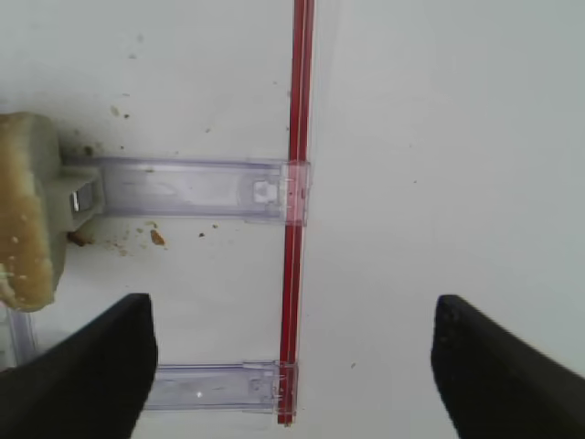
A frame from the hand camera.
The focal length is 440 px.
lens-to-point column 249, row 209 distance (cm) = 26.2
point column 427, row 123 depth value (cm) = 25.3
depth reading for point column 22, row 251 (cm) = 17.3
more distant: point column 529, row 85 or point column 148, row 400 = point column 148, row 400
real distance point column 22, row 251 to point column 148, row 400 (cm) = 16.8
